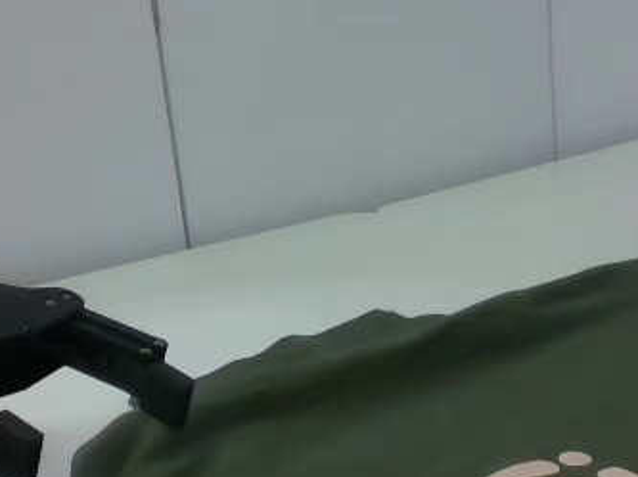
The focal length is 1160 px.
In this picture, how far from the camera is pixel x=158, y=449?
20.9 in
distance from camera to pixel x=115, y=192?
37.0 in
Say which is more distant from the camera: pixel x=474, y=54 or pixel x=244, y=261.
pixel x=474, y=54
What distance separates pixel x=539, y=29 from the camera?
43.4 in
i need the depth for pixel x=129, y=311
31.4 in
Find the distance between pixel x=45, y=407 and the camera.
25.3 in
